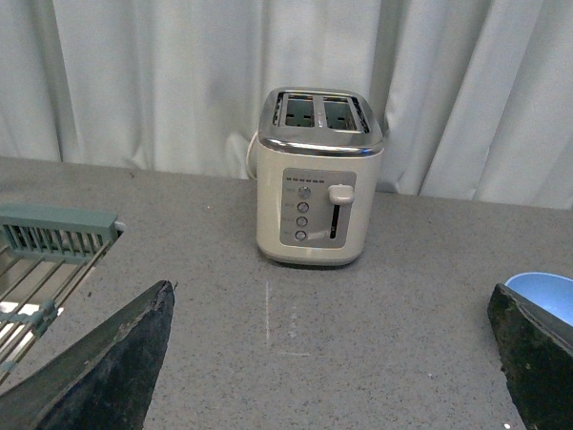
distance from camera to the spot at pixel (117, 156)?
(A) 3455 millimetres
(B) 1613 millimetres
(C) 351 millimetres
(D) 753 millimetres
(D)
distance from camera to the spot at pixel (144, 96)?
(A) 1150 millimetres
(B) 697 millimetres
(B)
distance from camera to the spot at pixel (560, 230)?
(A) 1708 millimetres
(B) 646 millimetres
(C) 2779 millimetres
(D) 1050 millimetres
(B)
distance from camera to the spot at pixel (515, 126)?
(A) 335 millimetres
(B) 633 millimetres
(B)
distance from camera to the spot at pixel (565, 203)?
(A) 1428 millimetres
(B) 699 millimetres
(B)
